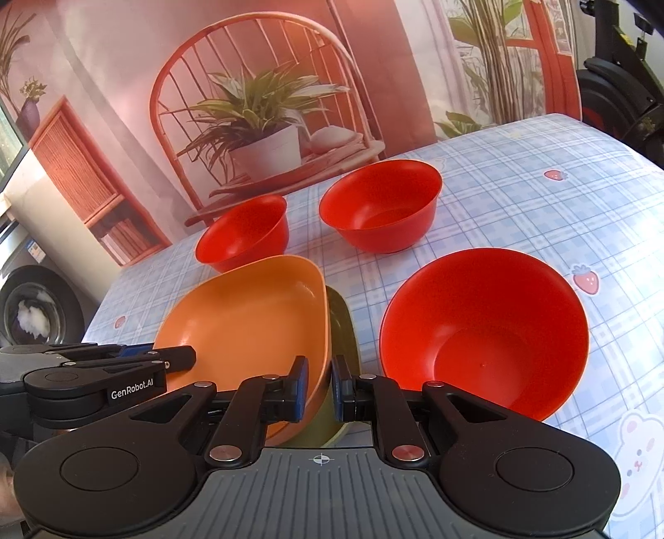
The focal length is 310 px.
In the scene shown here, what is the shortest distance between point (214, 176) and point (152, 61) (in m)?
0.291

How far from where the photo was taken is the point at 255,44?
1.348ft

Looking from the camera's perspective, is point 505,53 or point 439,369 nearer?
point 439,369

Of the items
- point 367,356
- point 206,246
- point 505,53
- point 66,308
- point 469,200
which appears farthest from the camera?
point 66,308

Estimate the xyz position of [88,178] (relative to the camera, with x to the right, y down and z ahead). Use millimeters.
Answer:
(-551, -265, 545)

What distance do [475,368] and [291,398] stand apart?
0.140 m

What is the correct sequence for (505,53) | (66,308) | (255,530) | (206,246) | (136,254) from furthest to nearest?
(66,308) → (136,254) → (505,53) → (206,246) → (255,530)

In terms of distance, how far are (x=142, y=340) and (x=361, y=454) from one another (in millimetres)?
382

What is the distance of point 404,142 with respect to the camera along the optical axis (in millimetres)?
578

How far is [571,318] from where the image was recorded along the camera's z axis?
131mm

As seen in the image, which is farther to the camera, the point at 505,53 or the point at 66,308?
the point at 66,308

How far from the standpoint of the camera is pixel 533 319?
0.531ft

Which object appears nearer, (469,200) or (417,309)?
(417,309)

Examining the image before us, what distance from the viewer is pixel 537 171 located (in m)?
0.284

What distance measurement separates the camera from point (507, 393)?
0.516 feet

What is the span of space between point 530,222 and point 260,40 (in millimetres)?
511

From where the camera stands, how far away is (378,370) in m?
0.208

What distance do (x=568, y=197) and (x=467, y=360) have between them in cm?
22.7

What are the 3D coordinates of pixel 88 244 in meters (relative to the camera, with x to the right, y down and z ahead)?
(-1.006, -0.198, 1.050)

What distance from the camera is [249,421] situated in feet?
0.224

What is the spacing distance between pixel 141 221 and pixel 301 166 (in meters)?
0.409

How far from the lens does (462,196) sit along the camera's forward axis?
0.306 metres

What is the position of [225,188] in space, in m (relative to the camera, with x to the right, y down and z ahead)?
(-0.206, -0.218, 0.622)
